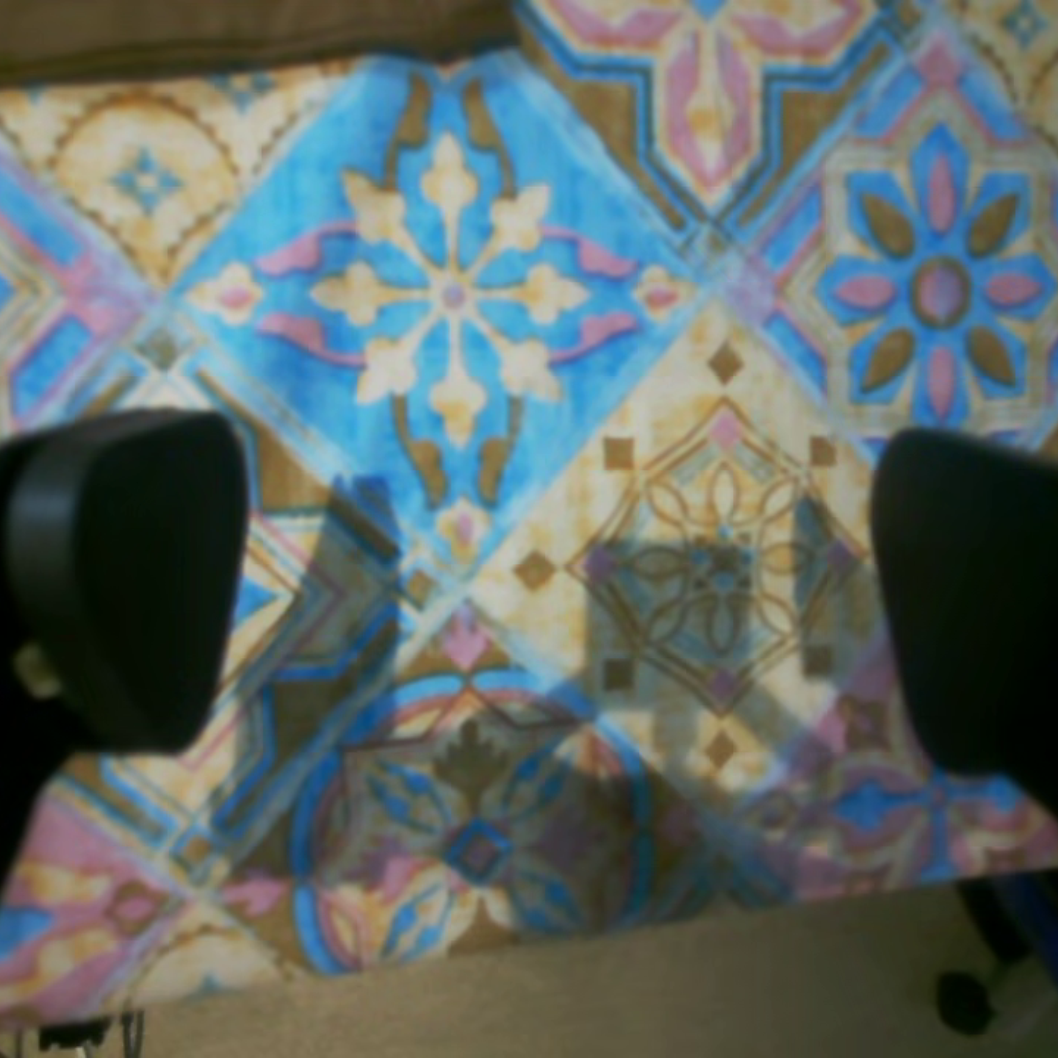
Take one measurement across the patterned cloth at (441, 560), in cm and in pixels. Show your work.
True size ≈ 20.4 cm
Edges: (362, 60), (502, 944)
Size in pixels = √((502 - 362)² + (944 - 60)²) = 895 px
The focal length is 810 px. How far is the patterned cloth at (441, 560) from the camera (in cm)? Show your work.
Depth = focal length · true size / size in pixels = 810 · 20.4 / 895 = 18.5 cm
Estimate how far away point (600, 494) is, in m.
0.190
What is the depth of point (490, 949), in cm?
19.4
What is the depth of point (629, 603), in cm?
19.4
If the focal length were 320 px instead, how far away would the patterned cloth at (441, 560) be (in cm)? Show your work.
Depth = focal length · true size / size in pixels = 320 · 20.4 / 895 = 7.3 cm
